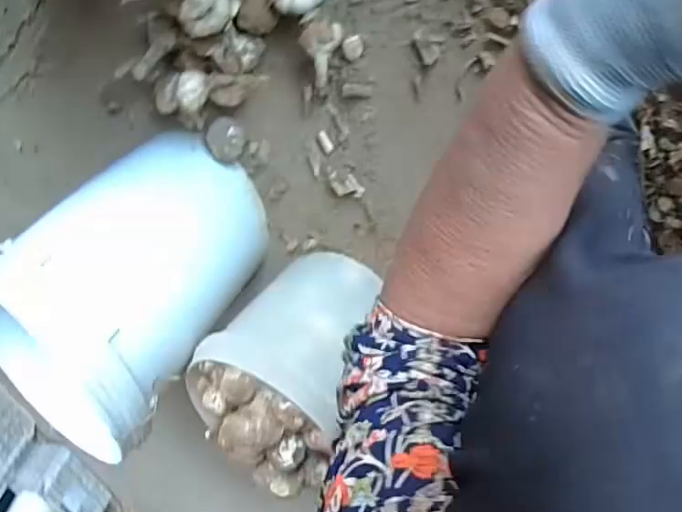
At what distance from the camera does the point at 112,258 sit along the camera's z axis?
2.040 ft

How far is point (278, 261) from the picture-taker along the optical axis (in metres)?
0.818

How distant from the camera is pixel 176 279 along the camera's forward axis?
0.663 metres

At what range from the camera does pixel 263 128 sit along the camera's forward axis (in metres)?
0.721

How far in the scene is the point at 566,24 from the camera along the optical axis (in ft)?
0.516

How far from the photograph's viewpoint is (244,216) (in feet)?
2.562
